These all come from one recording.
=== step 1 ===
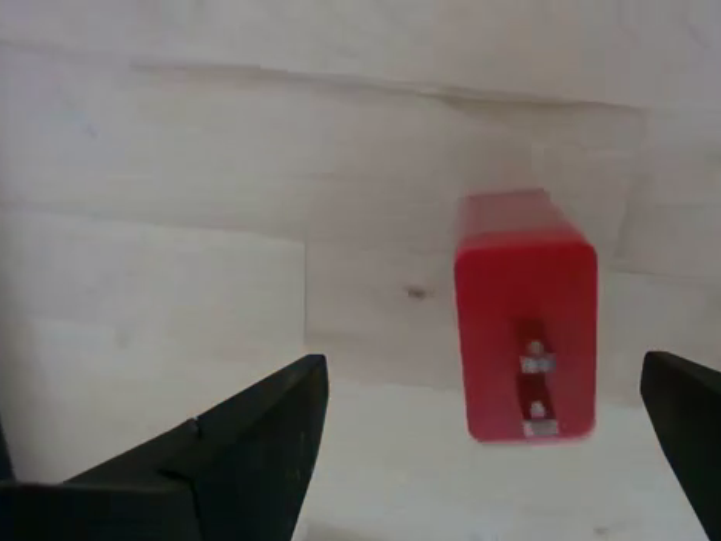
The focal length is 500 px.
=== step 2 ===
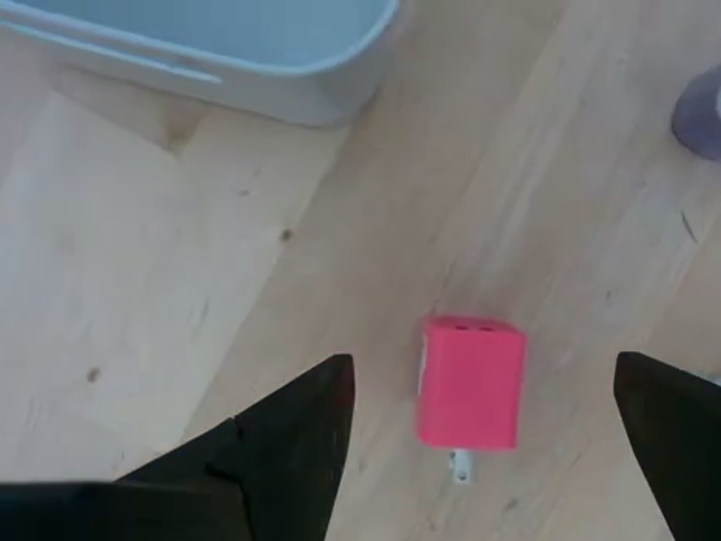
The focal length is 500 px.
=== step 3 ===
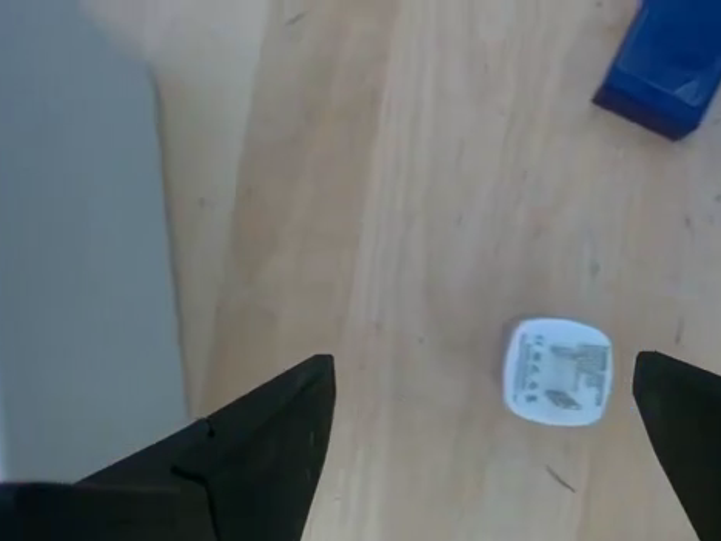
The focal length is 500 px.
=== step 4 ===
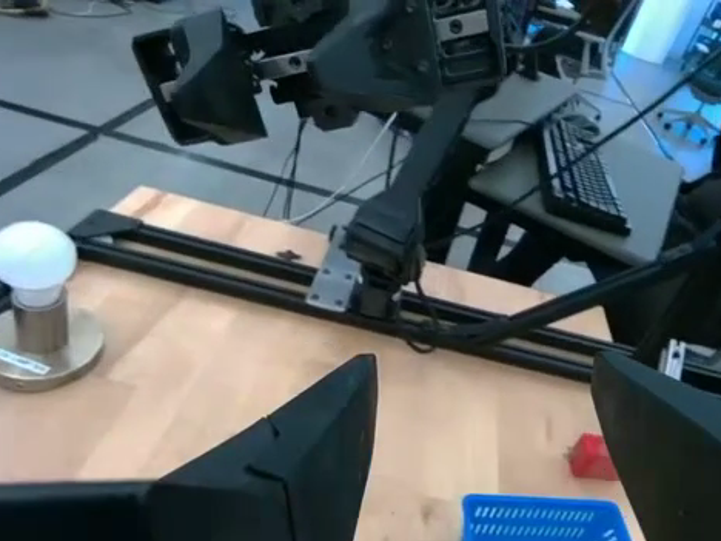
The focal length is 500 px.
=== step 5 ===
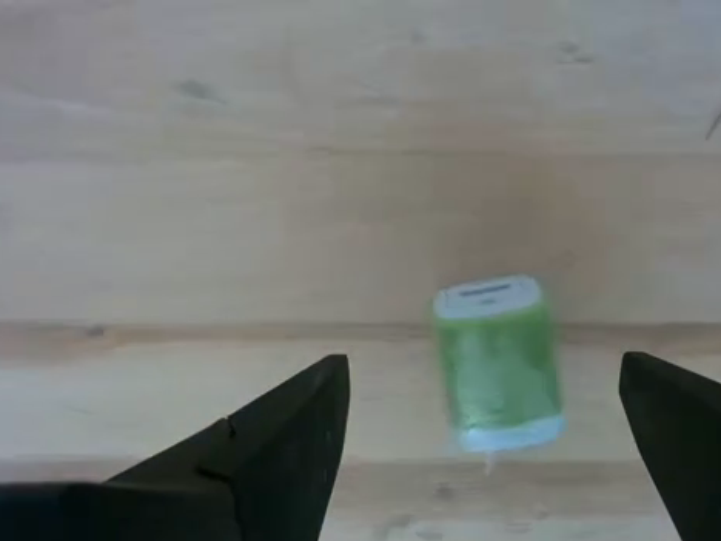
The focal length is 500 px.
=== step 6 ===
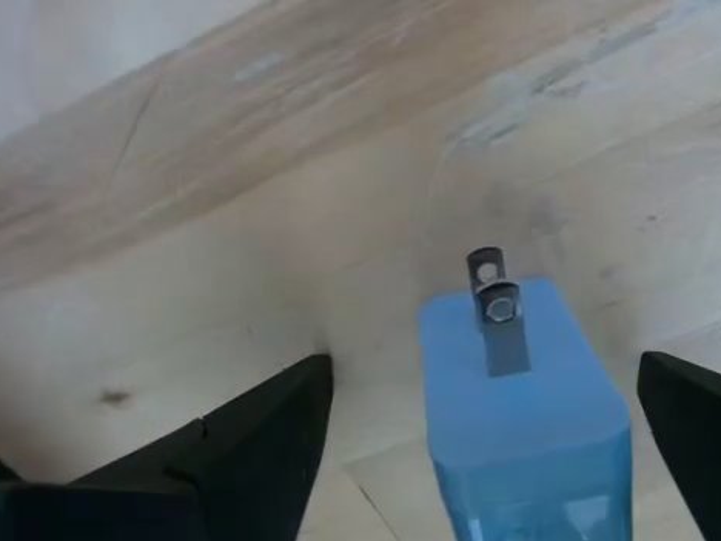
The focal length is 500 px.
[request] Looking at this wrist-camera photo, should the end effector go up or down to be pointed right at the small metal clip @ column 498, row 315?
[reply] up
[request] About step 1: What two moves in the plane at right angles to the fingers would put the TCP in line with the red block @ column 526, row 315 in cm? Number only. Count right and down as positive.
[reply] (0.7, -1.8)
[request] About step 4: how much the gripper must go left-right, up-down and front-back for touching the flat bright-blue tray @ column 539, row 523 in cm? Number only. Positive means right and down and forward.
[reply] (8.4, 31.1, 26.0)
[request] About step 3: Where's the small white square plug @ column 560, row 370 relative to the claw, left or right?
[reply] right
